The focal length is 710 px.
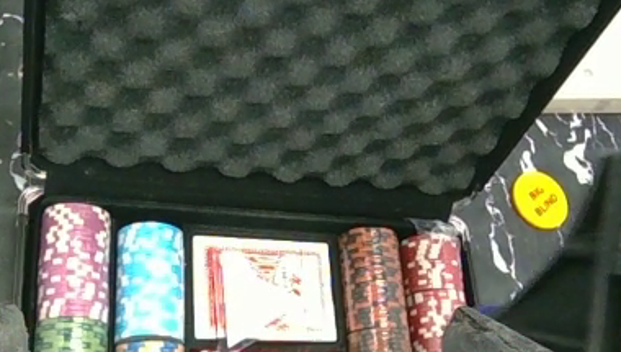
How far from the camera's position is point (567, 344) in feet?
0.95

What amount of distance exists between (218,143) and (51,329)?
0.471 feet

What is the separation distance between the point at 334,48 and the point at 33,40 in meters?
0.15

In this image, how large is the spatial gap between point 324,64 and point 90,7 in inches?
5.01

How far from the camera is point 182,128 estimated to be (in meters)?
0.41

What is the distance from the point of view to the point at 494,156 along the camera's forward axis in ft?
1.56

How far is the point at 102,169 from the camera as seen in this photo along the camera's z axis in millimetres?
414

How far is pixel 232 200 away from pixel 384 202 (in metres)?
0.10

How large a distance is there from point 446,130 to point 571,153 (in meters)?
0.21

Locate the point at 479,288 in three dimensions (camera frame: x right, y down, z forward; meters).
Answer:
(0.122, 0.083, 0.525)

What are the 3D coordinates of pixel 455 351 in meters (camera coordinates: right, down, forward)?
(0.028, 0.035, 0.141)

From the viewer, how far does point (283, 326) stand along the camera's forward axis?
1.399ft

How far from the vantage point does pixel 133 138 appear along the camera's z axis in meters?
0.41

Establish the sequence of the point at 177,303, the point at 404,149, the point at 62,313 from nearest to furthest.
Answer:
the point at 62,313 < the point at 177,303 < the point at 404,149

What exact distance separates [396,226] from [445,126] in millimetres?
72

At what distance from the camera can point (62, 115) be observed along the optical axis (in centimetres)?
38.2

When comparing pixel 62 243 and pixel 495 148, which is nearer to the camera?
pixel 62 243

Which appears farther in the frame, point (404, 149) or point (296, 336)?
point (404, 149)

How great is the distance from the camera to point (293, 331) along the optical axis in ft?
1.40

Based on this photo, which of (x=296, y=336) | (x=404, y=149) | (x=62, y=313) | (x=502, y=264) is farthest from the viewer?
(x=502, y=264)

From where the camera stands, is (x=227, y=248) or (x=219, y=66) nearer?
(x=219, y=66)

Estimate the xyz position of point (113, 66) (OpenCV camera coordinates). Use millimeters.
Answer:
(-103, -57, 368)

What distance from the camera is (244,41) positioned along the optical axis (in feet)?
1.23
